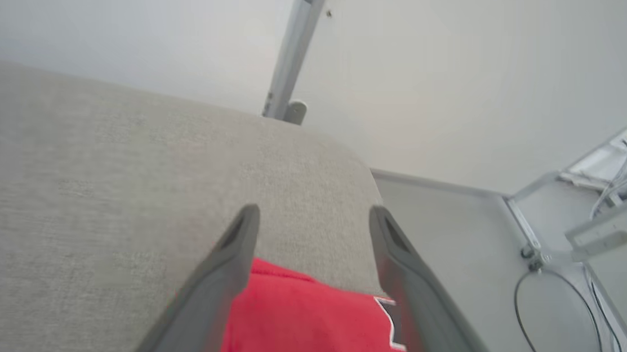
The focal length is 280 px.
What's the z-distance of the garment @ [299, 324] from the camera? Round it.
8 inches.
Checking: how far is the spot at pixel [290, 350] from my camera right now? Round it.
7 inches.
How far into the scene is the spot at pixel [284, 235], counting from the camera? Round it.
11 inches.
